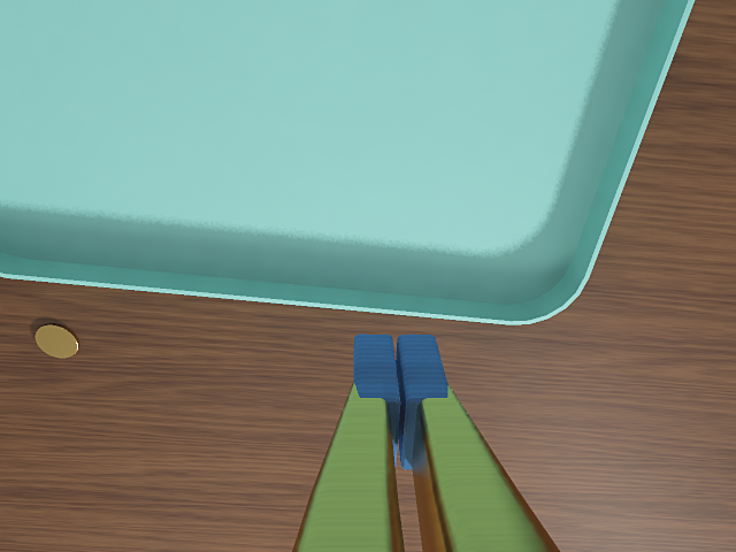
Which way, up or down in its own camera frame, should the end effector shift to point directly at the tray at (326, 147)? up
The tray is on the left or the right of the end effector? left
fingertips to the tray, forward component along the approach axis only (millimeters)? 107 millimeters
Find: distance between gripper tips and the coin. (Unit: millimeters) 203 millimeters
